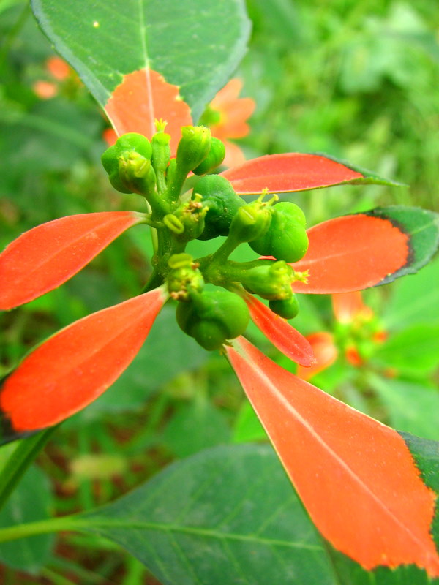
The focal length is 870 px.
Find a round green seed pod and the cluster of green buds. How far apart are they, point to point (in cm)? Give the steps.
Round green seed pod: at (213, 317), depth ~ 6.4 cm
Cluster of green buds: at (208, 219), depth ~ 6.9 cm
Gap in the image plane ~ 0.8 cm
Depth gap = 6.9 - 6.4 = 0.5 cm
Total distance = sqrt(gap in the image plane**2 + depth gap**2) = sqrt(0.8**2 + 0.5**2) = 0.9 cm
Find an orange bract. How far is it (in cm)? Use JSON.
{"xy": [352, 254], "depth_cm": 7.6}
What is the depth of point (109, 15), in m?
0.083
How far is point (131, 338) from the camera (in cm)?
6.5
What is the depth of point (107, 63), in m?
0.081
